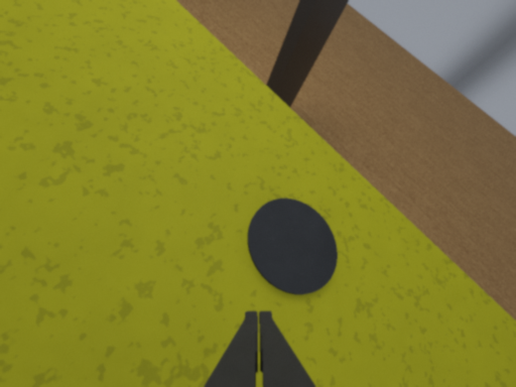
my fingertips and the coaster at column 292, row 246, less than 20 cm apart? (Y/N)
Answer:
Y
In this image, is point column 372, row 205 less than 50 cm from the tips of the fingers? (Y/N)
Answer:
Y
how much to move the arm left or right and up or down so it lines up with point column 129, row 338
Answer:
left: 9.1 cm, then down: 3.0 cm
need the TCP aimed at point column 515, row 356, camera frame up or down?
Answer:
down
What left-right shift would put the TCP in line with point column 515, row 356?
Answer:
right: 29.7 cm
